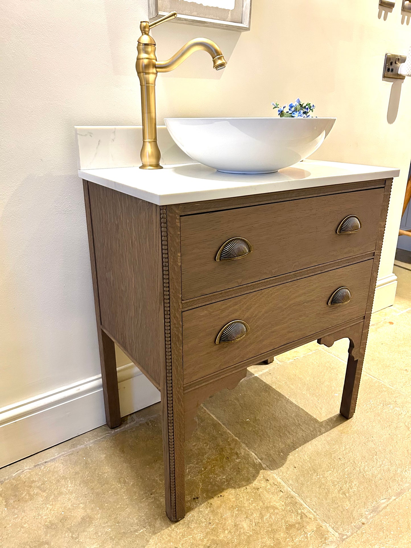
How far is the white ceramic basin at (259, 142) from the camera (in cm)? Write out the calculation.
Edge pixels: (165, 124), (334, 124)
Real span ≈ 34.5 cm
Span in pixels = 334 - 165 = 169 px
Focal length ≈ 410 px
Distance = focal length × real span / span in pixels = 410 × 34.5 / 169 = 83.7 cm
